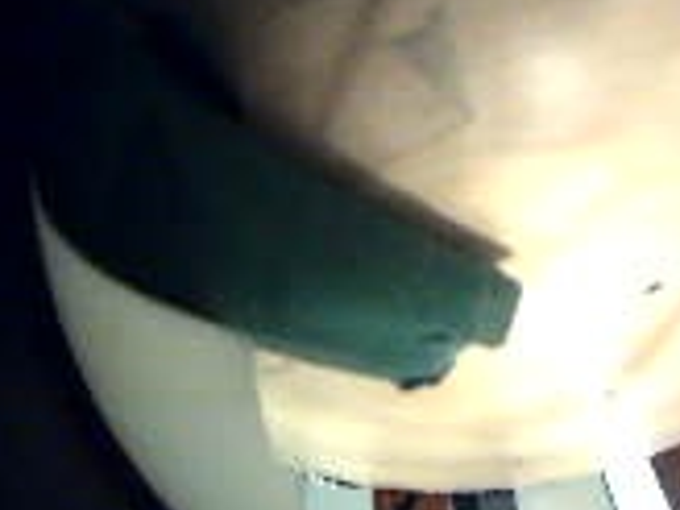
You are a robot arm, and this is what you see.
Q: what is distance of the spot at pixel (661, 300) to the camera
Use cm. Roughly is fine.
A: Approximately 4 cm.
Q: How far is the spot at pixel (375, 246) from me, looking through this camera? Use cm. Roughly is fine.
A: Approximately 5 cm.
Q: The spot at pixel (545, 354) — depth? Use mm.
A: Approximately 64 mm.
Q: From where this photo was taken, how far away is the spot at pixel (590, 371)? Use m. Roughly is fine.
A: Approximately 0.07 m.
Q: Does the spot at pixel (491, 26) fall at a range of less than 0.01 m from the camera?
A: No.
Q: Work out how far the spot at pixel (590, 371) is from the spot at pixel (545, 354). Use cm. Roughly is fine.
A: Approximately 2 cm.
